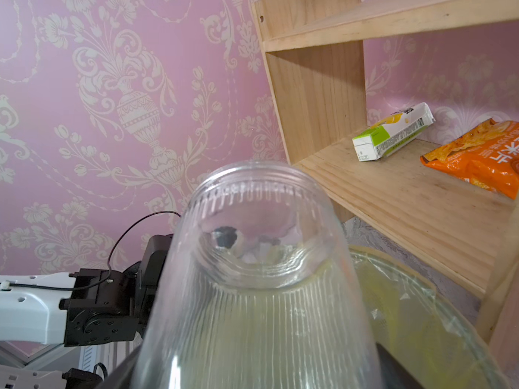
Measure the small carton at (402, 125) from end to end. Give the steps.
Real size ≈ 14.9 cm
Edges: (357, 155), (429, 108)
Apparent size = √((429 − 357)² + (155 − 108)²) = 86 px
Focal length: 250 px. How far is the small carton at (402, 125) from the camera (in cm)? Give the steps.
Depth = focal length × real size ÷ apparent size = 250 × 14.9 ÷ 86 = 43.3 cm
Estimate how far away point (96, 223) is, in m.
0.59
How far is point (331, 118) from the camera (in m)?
0.52
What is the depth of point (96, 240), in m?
0.60
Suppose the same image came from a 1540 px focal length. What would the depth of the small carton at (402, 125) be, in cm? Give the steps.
Depth = focal length × real size ÷ apparent size = 1540 × 14.9 ÷ 86 = 266.8 cm
